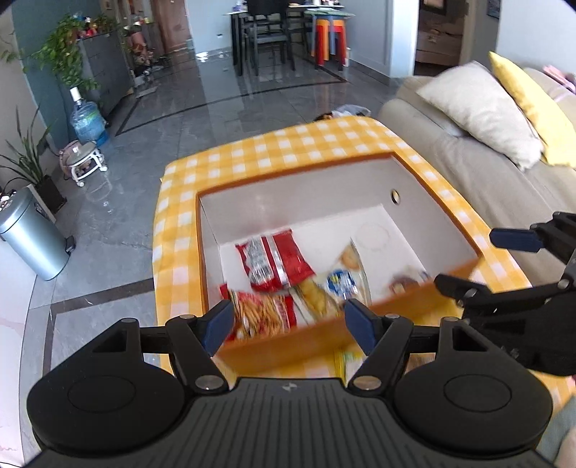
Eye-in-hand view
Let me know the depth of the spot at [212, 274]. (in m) 0.289 m
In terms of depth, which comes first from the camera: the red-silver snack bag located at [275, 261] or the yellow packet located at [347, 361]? The yellow packet
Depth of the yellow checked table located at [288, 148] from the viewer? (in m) 0.569 m
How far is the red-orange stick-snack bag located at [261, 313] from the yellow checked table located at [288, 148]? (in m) 0.407 m
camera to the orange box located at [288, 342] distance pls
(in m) 0.216 m
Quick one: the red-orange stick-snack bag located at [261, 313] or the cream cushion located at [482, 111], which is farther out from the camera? The cream cushion
